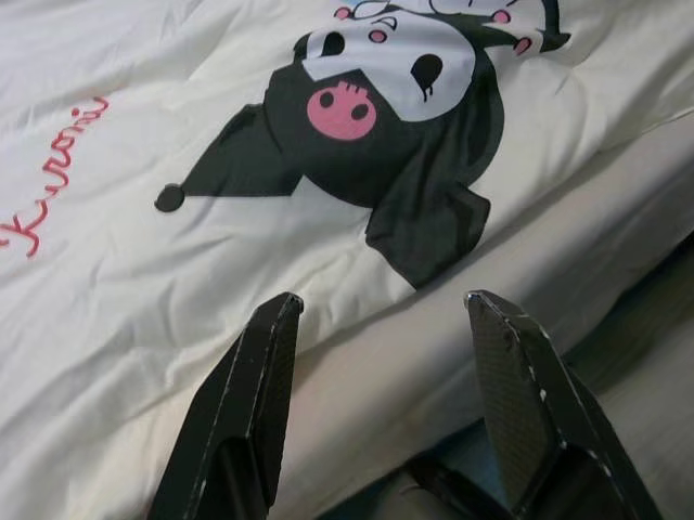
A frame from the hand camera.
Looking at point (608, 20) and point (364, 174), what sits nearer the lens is point (364, 174).
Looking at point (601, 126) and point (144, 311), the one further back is point (601, 126).
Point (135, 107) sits 313 mm from the camera.
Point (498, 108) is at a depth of 260 mm.
